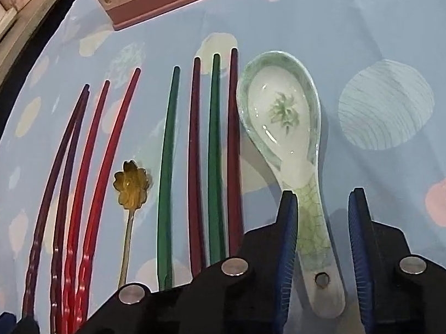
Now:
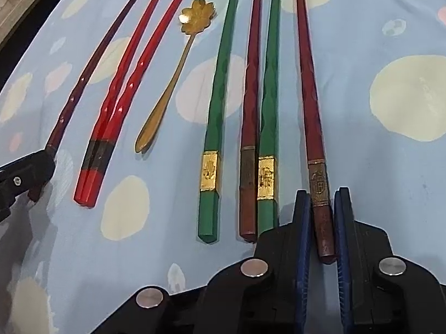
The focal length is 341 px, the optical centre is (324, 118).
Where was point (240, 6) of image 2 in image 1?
[175, 168]
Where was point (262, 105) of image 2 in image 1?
out of view
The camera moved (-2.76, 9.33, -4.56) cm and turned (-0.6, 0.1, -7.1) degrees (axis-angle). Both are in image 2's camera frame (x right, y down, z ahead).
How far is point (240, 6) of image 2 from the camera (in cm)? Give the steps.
Match in image 1: (175, 168)
Lens distortion: too large to triangulate
Depth by eye ≈ 21.7 cm
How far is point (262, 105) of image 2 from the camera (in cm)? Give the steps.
Match in image 1: out of view, so can't triangulate
Depth by eye ≈ 15.9 cm
